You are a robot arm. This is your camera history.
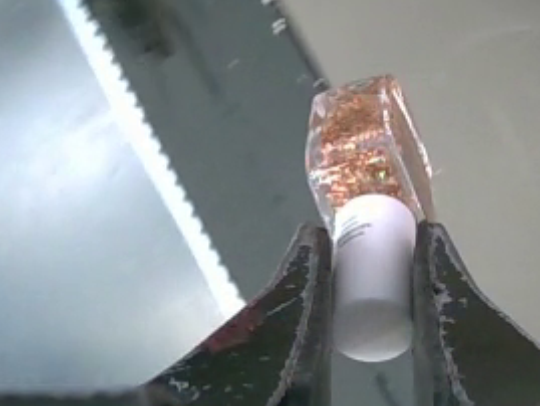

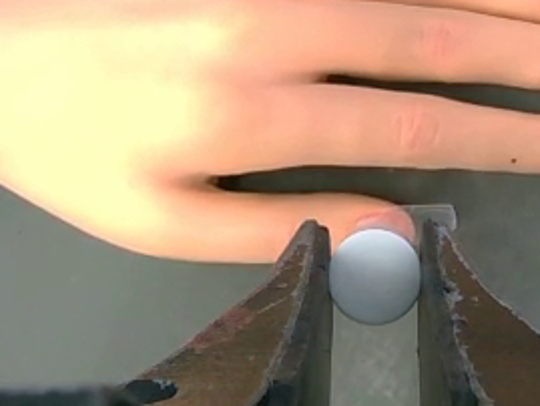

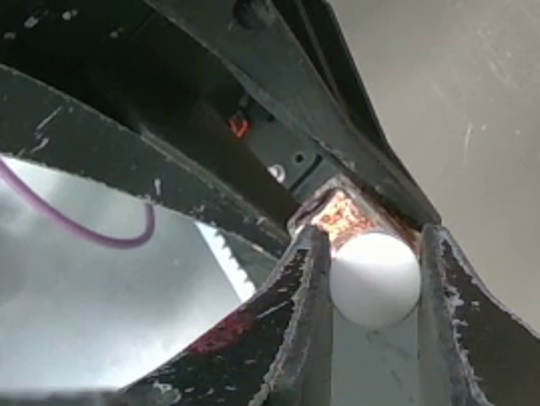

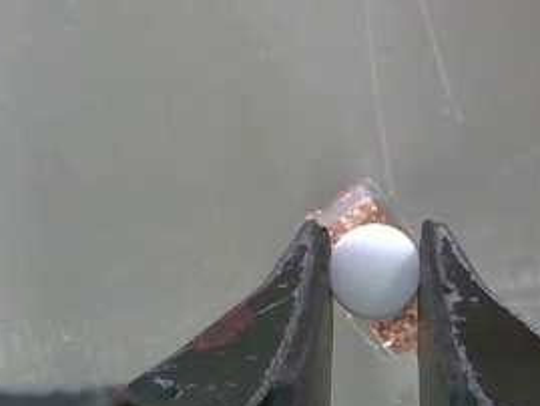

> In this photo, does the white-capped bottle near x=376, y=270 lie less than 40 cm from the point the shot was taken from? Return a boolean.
true
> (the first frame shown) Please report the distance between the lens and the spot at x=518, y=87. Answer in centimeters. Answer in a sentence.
The range from the camera to the spot at x=518, y=87 is 36.6 cm.
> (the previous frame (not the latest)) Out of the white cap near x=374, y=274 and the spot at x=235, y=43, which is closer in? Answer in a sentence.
Of the white cap near x=374, y=274 and the spot at x=235, y=43, the one in front from the camera's view is the white cap near x=374, y=274.
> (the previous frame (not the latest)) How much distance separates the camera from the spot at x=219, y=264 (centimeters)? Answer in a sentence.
Measured from the camera, the spot at x=219, y=264 is 60.2 cm away.
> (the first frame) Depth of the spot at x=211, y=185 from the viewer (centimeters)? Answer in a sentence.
The distance from the camera to the spot at x=211, y=185 comes out to 47.4 cm.
